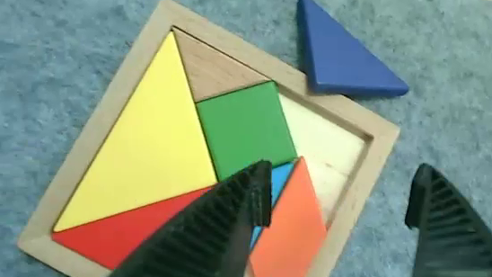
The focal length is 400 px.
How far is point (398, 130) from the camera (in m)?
0.184
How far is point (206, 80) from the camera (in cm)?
17.7
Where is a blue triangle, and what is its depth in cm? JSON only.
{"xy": [341, 65], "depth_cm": 17.9}
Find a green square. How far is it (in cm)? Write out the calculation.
Position in the image: (245, 128)
Endpoints: (208, 142), (284, 119)
Apparent span = √((284 − 208)² + (142 − 119)²) = 79 px
Physical span ≈ 3.4 cm
Distance = focal length × physical span ÷ apparent span = 400 × 3.4 ÷ 79 = 17.2 cm
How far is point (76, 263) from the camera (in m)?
0.166
